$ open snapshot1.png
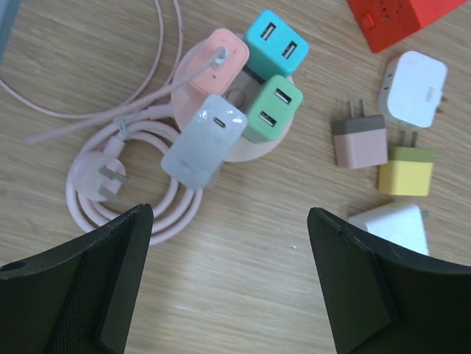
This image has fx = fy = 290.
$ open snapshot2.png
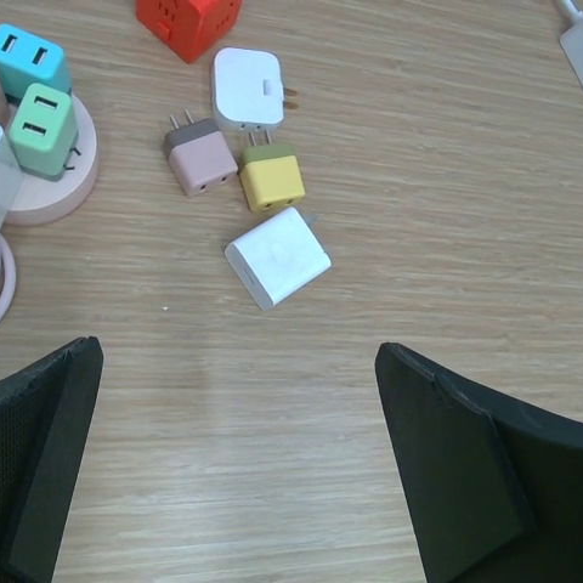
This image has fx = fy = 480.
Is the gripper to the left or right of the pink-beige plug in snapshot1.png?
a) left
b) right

a)

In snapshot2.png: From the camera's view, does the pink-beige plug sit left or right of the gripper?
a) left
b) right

a)

